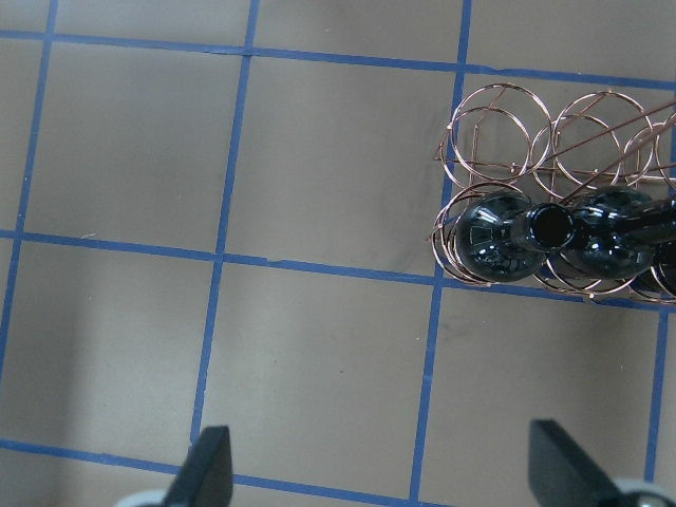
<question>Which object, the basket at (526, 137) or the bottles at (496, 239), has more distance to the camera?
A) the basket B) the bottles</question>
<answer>A</answer>
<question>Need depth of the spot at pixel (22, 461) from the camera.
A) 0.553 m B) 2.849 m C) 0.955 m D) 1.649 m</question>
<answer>A</answer>
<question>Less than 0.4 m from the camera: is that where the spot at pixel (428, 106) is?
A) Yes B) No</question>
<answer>B</answer>
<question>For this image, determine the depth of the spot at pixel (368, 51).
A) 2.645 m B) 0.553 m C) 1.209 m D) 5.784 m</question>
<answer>B</answer>
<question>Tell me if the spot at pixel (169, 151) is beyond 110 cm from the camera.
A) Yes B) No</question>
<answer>B</answer>
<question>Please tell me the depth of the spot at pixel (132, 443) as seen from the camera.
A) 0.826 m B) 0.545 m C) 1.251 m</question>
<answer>B</answer>
